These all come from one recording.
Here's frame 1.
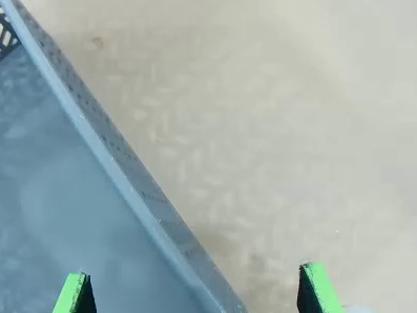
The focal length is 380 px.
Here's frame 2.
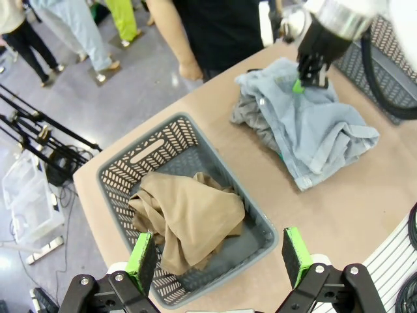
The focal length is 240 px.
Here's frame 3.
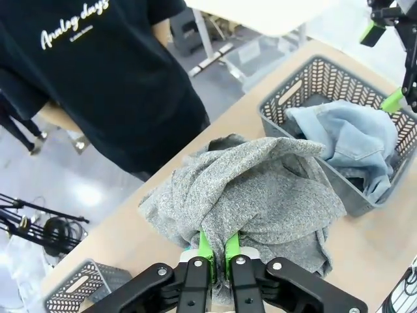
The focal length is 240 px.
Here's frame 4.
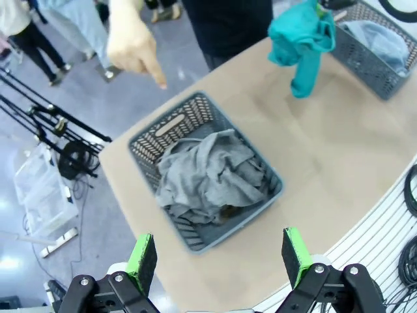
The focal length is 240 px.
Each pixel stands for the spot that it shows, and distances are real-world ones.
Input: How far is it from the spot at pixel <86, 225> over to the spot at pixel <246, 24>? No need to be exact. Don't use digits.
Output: one hundred sixty-nine centimetres
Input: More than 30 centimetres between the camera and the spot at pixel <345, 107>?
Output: yes
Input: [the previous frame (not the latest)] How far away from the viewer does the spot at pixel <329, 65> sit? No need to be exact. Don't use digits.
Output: forty-five centimetres
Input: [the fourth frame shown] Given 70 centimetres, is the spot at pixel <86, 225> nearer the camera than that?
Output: no
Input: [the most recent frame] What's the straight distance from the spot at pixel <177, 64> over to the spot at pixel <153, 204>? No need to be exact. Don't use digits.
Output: one hundred fifty-nine centimetres
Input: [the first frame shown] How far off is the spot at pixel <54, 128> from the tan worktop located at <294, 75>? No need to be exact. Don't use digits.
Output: seventeen centimetres
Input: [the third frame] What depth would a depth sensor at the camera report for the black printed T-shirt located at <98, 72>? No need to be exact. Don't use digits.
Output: forty-four centimetres
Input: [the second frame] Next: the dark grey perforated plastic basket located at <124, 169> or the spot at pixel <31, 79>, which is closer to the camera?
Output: the dark grey perforated plastic basket located at <124, 169>
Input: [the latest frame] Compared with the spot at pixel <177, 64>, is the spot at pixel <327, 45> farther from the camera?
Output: no
